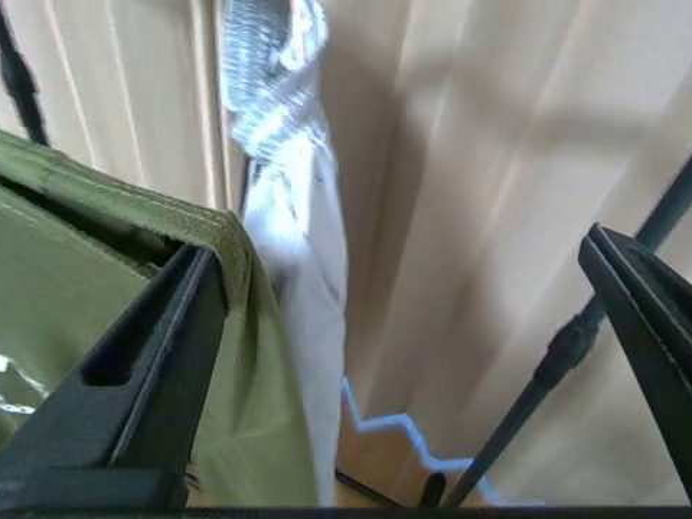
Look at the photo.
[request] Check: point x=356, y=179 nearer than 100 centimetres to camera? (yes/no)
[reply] Yes.
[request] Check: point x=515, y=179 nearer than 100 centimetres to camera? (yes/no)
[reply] Yes.
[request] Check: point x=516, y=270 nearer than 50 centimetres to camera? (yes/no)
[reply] No.
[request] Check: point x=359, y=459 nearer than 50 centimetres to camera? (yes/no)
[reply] No.
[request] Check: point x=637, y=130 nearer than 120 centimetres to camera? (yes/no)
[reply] Yes.
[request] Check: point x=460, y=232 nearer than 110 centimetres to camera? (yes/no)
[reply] Yes.
